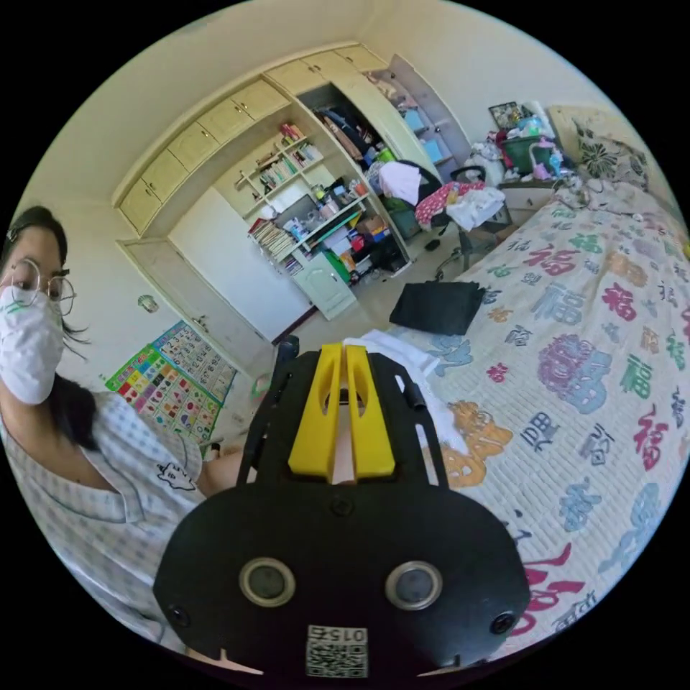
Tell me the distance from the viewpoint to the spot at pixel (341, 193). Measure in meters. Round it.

The camera is 1.7 metres from the spot at pixel (341, 193).

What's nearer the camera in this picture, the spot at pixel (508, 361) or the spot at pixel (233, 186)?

The spot at pixel (508, 361) is closer.

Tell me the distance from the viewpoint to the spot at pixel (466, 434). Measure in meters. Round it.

Looks like 0.3 metres.

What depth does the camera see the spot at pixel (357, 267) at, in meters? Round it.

Close to 2.3 metres.

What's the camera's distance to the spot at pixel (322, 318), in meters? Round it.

Its depth is about 2.4 metres.

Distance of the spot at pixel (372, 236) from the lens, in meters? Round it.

1.8 metres from the camera.

